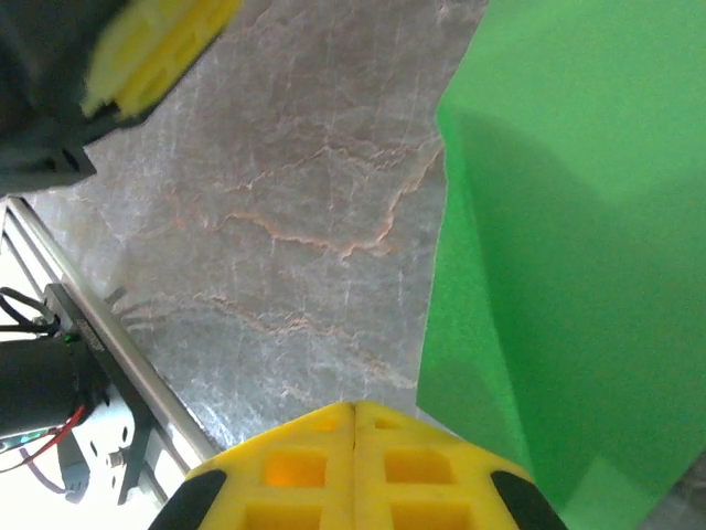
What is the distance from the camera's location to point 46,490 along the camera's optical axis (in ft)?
1.215

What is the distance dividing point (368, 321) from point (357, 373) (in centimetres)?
1.9

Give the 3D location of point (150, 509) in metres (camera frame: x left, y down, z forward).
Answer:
(0.124, 0.149, 0.256)

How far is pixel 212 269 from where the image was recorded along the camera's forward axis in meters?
0.218

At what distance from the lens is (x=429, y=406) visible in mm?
136

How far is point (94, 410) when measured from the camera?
29.2cm

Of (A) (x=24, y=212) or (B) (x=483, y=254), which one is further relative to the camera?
(A) (x=24, y=212)

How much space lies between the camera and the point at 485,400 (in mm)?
124

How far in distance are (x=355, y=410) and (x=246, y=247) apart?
131 mm

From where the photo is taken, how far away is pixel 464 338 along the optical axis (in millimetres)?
129

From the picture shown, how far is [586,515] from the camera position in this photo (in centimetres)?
10.6

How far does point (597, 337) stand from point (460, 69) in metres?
0.087

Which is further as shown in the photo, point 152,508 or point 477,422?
point 152,508

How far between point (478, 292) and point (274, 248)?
95 mm

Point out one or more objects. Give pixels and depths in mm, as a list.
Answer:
- paper (574, 221): 110 mm

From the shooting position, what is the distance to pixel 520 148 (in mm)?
120

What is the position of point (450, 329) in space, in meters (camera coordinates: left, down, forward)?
(-0.028, 0.021, 0.132)
